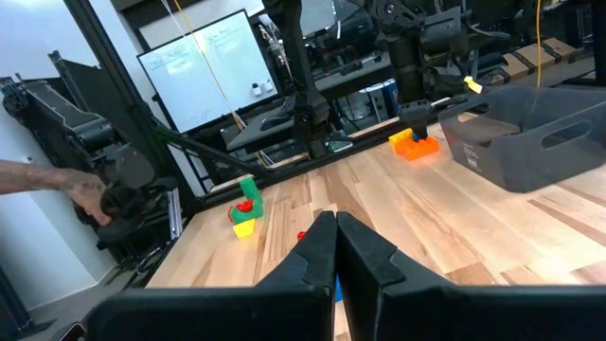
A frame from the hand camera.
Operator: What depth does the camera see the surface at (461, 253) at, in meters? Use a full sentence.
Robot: The camera sees the surface at (461, 253) at a depth of 0.337 m.
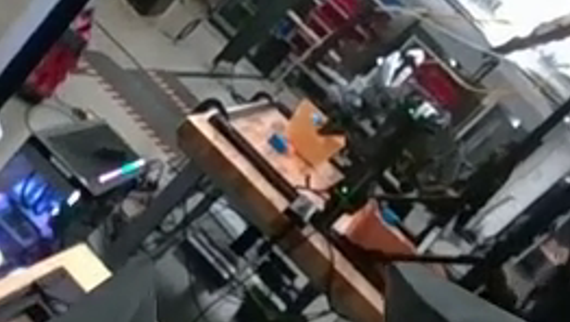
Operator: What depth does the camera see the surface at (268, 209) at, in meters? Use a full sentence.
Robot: The camera sees the surface at (268, 209) at a depth of 1.650 m.
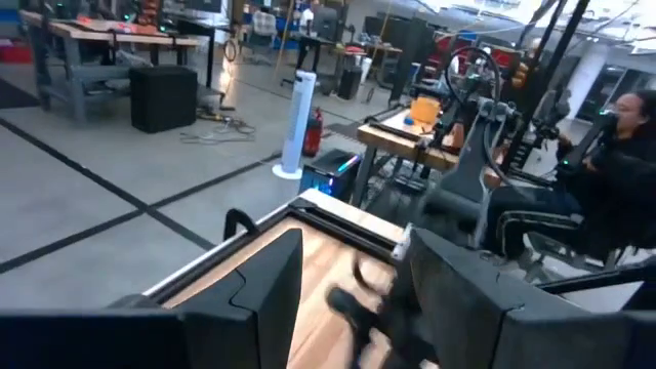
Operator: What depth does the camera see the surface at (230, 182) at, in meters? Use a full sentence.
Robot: The camera sees the surface at (230, 182) at a depth of 2.690 m.
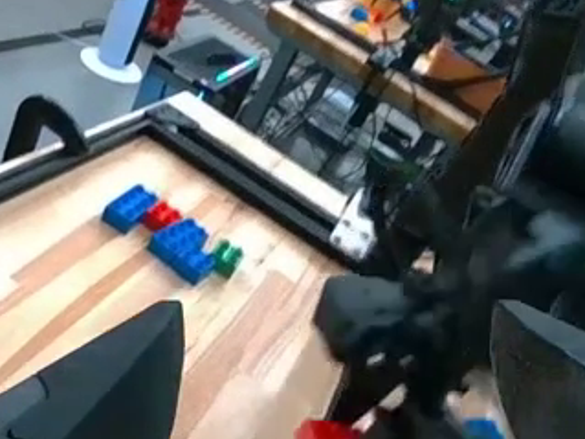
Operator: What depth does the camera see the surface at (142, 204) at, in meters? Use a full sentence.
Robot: The camera sees the surface at (142, 204) at a depth of 0.635 m.
